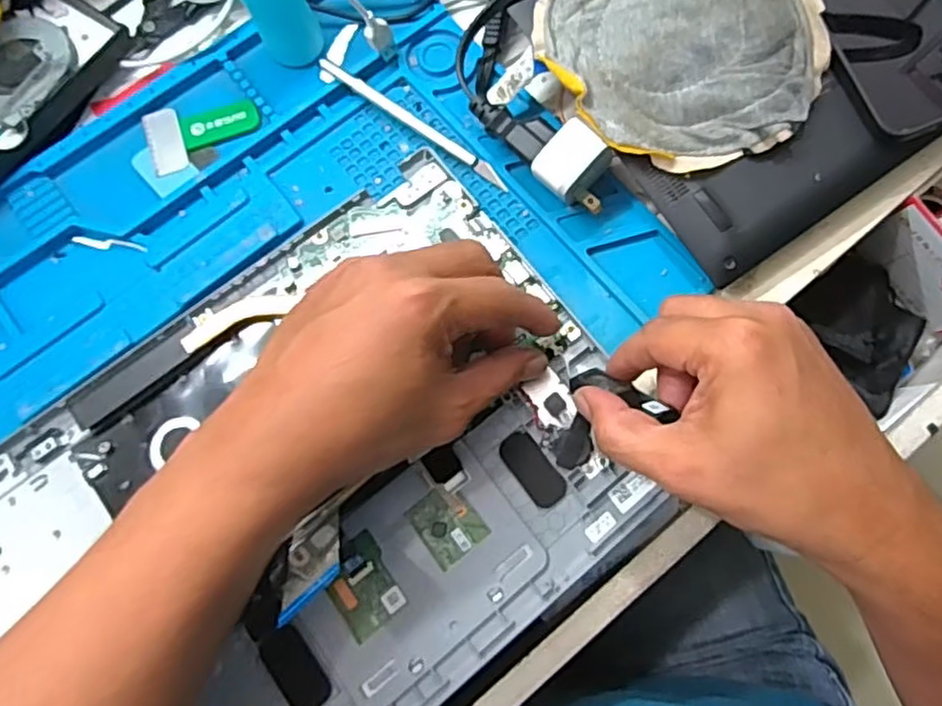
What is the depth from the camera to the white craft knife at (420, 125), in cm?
41.2
